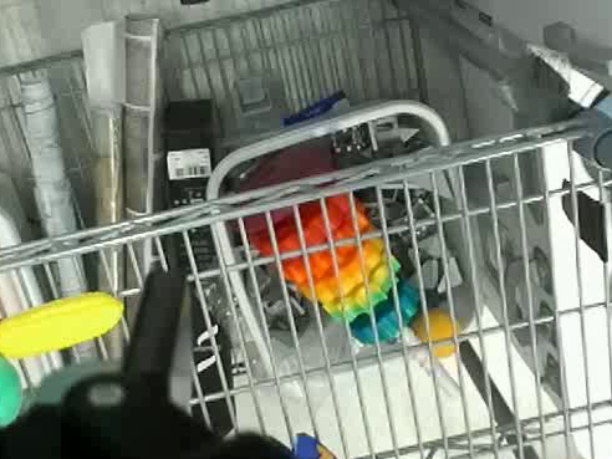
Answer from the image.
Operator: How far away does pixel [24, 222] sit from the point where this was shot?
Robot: 1.2 meters.
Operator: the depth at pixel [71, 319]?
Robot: 0.6 meters.
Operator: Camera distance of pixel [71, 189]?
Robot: 1.2 meters.
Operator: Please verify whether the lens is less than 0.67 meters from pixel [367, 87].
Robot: No.
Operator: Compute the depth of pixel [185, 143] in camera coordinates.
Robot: 1.1 meters.
